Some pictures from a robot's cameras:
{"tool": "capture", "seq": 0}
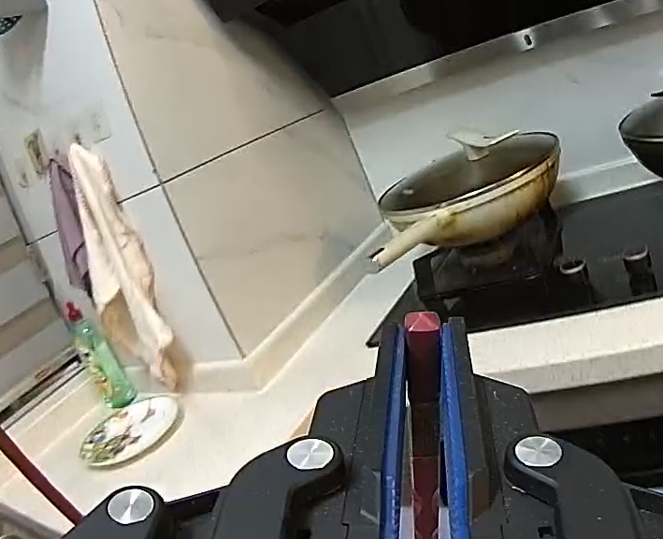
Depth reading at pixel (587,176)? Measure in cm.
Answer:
107.4
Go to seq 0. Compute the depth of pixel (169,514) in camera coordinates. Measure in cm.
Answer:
7.5
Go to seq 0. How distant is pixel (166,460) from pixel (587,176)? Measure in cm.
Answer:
93.0
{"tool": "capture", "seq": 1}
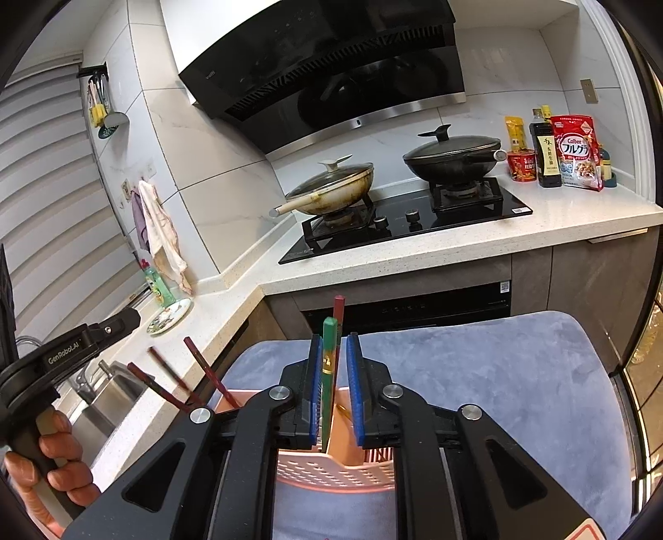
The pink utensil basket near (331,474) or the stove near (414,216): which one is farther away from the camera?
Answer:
stove
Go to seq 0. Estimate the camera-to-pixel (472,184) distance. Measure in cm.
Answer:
83.3
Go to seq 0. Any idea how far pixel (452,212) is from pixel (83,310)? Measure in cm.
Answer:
71.9
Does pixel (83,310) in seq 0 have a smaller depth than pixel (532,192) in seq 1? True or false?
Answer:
False
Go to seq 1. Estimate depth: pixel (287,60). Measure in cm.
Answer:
56.1
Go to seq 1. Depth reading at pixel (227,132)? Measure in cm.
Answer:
84.4
